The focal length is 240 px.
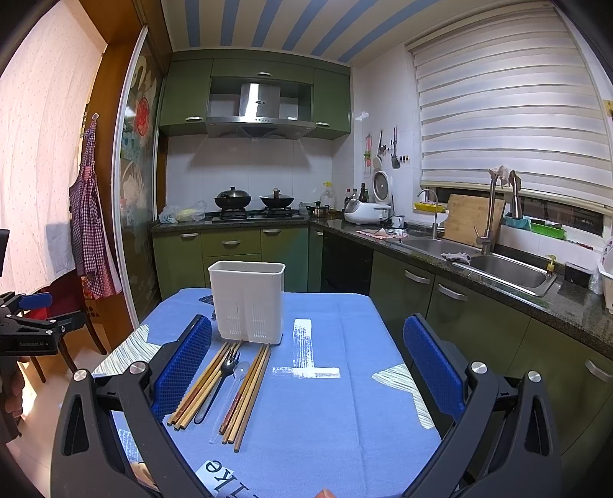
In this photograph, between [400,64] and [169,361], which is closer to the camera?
[169,361]

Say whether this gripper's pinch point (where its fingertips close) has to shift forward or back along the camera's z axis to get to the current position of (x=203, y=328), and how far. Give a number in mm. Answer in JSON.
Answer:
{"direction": "back", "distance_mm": 29}

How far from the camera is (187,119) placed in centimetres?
153.4

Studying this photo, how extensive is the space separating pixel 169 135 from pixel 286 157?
3.947 ft

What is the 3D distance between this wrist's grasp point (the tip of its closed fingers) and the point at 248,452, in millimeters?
239

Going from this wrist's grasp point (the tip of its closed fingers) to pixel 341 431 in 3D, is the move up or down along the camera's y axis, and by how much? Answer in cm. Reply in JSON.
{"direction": "down", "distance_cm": 20.6}

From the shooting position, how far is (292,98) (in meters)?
2.14

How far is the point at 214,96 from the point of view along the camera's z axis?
6.091ft

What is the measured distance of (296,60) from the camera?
5.468ft

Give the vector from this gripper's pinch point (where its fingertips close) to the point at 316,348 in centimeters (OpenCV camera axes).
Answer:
(2.3, 15.5, 31.9)

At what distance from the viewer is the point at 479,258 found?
0.82 metres

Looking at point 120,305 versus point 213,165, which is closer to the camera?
point 120,305

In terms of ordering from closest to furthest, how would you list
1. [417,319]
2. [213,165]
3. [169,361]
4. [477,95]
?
1. [169,361]
2. [417,319]
3. [477,95]
4. [213,165]

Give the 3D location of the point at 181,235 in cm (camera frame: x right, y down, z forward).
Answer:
(-92.4, -13.2, 161.0)

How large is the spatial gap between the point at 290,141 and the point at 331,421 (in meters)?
2.41

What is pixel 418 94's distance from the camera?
53.12 inches

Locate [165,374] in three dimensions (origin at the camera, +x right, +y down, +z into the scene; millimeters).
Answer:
(-49, 43, 65)

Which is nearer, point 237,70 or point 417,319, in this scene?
point 417,319

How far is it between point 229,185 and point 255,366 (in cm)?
205.4

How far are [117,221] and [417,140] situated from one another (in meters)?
1.98

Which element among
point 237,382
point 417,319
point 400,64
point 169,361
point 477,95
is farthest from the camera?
point 400,64

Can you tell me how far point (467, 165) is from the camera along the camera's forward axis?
111.1 cm

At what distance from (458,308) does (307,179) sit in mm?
2040

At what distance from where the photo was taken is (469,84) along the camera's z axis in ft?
3.03

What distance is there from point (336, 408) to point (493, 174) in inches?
42.74

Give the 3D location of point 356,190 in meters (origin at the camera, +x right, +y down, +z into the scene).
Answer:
(0.465, -0.566, 2.046)

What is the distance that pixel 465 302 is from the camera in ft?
2.05
